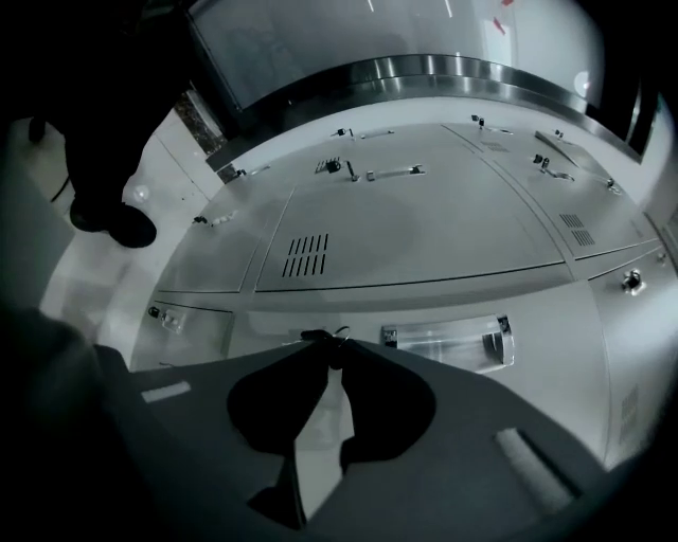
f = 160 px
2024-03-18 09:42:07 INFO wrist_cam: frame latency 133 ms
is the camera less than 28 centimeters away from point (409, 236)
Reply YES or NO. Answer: YES
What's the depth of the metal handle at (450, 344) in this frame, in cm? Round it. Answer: 12 centimeters
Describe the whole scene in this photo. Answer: A dark gripper at the bottom points toward a pale grey surface of panels fitted with slotted vents, latches and clear or shiny fittings. A curved metallic band and a glossy pale surface run along the top. On the left, someone's dark legs and shoes are visible on a light floor.
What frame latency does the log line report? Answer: 133 ms
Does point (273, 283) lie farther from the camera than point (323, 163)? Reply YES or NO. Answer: NO
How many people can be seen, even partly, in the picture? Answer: One person is partly visible.
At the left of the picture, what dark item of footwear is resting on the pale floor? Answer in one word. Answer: Shoe
